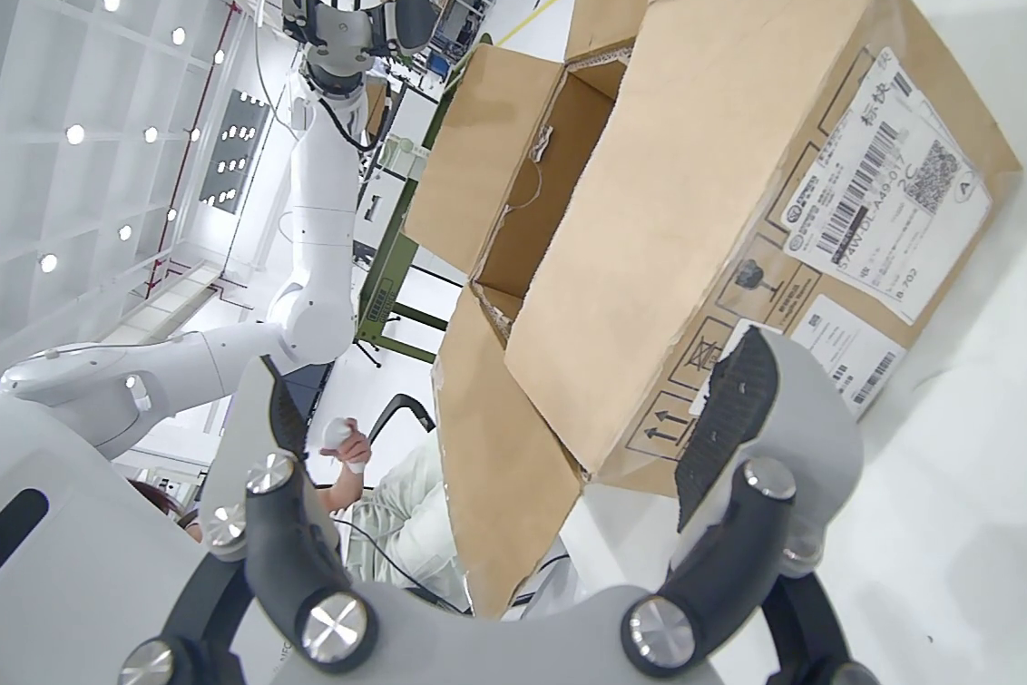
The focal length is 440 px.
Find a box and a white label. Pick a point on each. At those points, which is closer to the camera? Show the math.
Box: pixel (677, 170), depth ≈ 19.9 cm
White label: pixel (885, 180), depth ≈ 17.4 cm
Comparison: 17.4 < 19.9
Closer to the camera: white label
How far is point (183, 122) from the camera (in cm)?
579.5
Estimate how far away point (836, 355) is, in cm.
21.1
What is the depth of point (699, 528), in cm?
7.3
